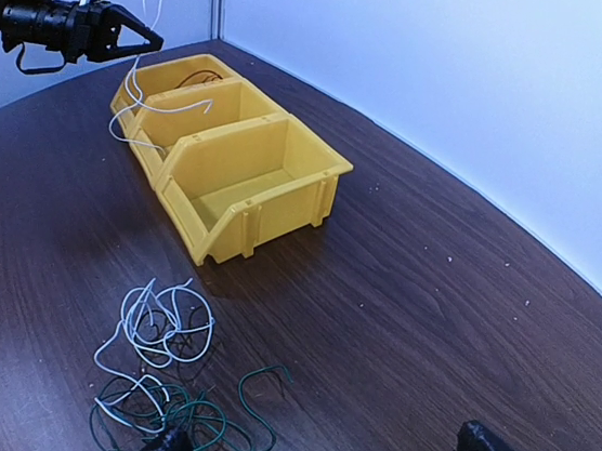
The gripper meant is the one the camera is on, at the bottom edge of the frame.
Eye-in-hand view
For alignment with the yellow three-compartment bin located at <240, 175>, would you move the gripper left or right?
left
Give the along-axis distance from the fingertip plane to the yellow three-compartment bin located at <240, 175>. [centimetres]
37.4
